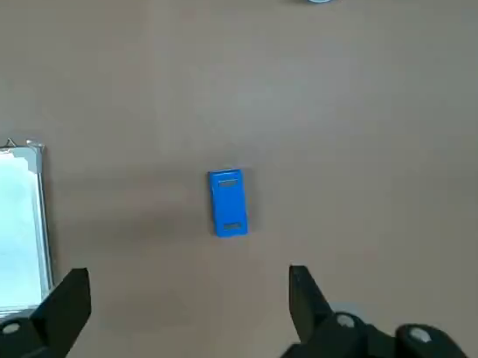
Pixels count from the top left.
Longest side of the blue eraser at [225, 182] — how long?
108 millimetres.

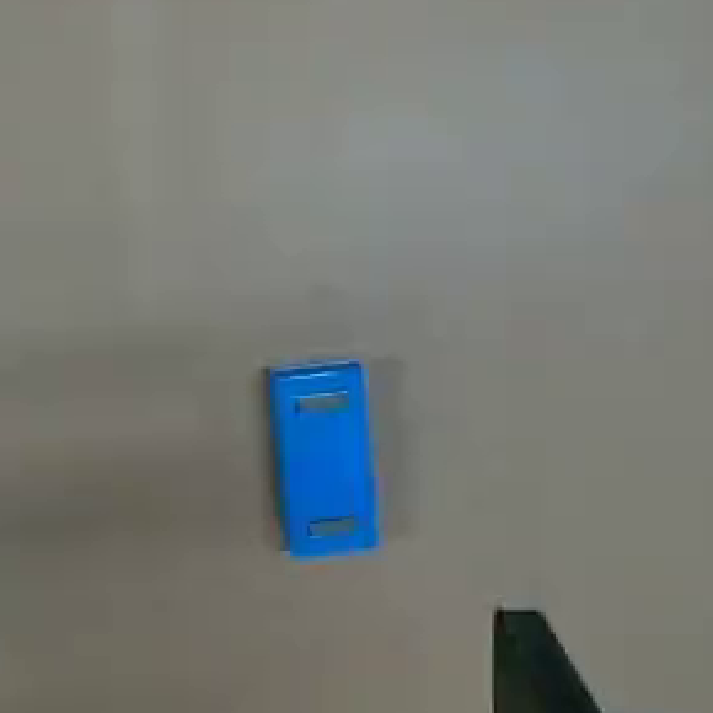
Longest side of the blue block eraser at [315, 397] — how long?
108 millimetres.

